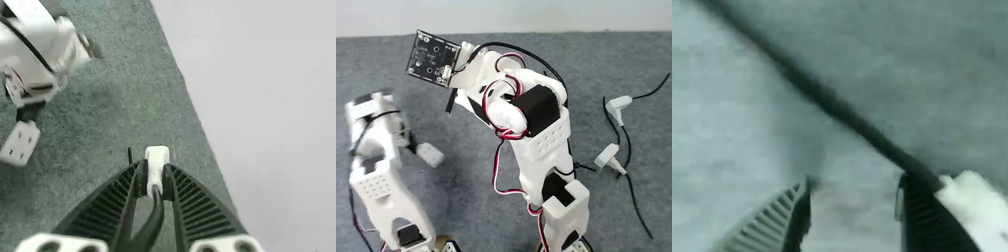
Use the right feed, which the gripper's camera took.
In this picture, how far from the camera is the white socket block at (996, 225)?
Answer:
11.7 centimetres or so.
